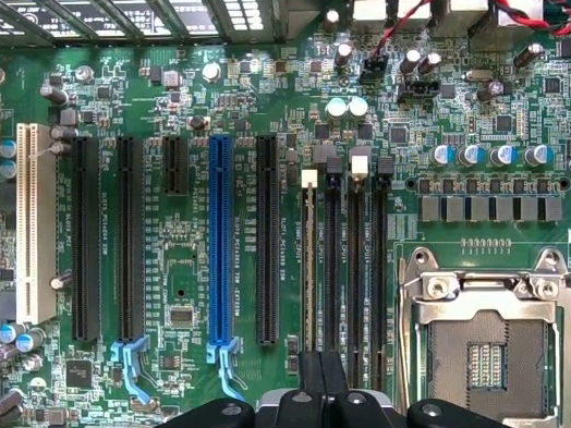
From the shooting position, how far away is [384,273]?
7.31 inches

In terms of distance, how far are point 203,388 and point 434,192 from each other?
0.445ft

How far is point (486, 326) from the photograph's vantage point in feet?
0.61

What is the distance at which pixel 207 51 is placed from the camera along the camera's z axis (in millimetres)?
192

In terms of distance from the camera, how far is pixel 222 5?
0.15 metres

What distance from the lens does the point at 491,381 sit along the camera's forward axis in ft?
0.61

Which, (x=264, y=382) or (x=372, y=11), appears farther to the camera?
(x=264, y=382)

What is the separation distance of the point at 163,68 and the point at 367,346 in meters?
0.15

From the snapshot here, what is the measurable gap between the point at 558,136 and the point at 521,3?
2.45 inches

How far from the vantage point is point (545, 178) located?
0.19 metres

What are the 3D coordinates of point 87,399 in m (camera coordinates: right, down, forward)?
(-0.091, 0.085, 0.197)

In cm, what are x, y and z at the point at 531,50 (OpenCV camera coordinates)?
(10.2, -6.8, 17.4)

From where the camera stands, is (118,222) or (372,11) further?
(118,222)

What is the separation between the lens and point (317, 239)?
0.19m

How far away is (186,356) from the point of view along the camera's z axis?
19.5cm

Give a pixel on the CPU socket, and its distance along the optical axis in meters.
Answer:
[487, 345], 0.187 meters

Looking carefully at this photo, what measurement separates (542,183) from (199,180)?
0.15 meters
